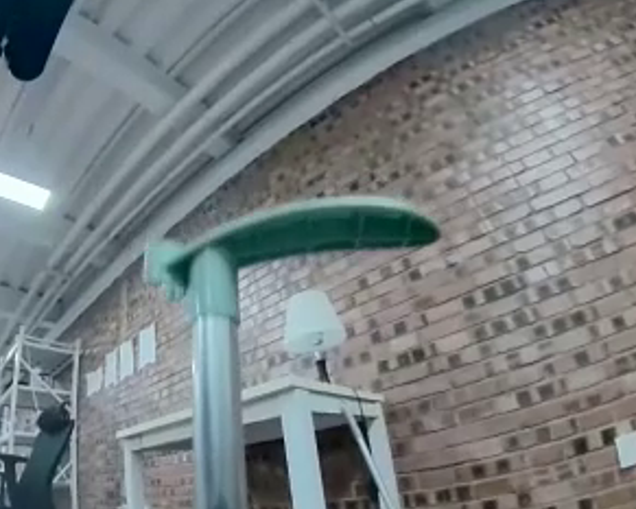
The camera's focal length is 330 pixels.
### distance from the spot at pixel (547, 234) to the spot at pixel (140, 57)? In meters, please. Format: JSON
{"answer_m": 2.21}

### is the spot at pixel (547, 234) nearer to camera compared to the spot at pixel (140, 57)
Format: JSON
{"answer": true}

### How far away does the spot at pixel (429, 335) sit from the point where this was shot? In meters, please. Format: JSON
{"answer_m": 1.10}

